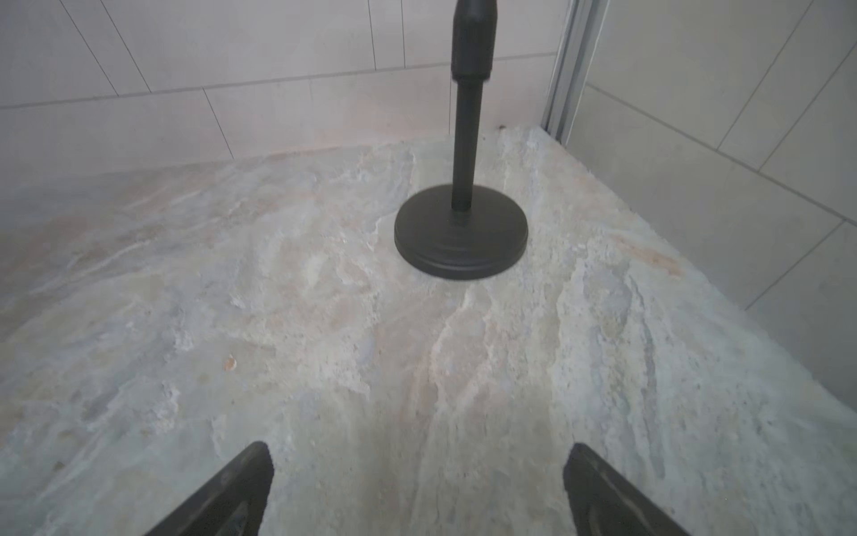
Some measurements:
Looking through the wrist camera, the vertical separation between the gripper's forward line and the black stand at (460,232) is 0.013 m up.
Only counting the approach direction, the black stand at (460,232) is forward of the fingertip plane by 0.174 m.
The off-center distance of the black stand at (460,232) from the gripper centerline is 0.035 m right.
